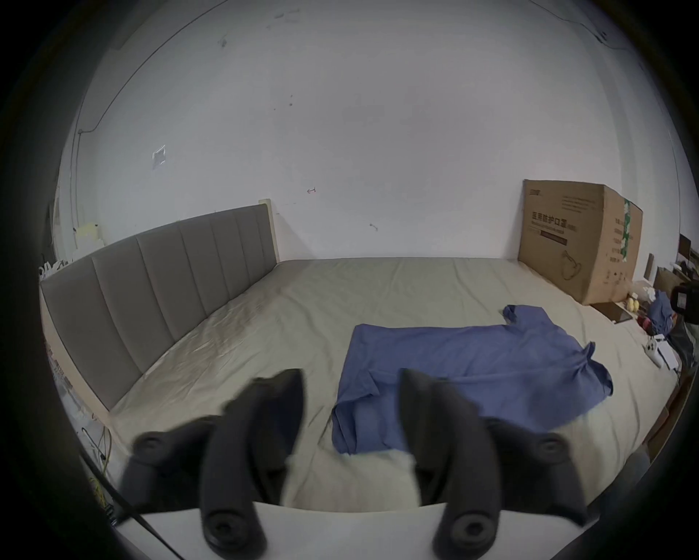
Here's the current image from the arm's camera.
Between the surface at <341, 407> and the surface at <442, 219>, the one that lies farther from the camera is the surface at <442, 219>.
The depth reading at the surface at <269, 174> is 41.1 in.
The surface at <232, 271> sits 30.8 in from the camera.
